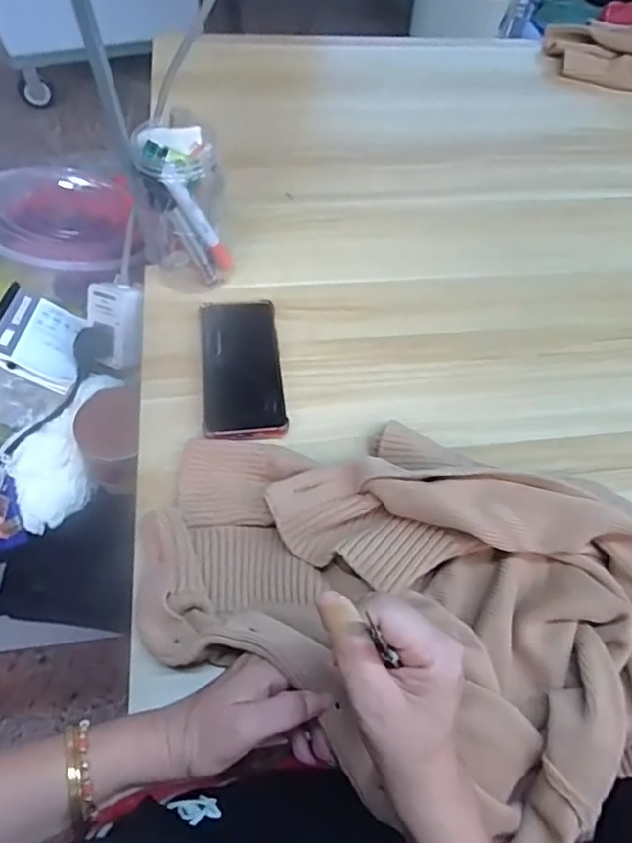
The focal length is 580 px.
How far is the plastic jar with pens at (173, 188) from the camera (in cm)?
59.7
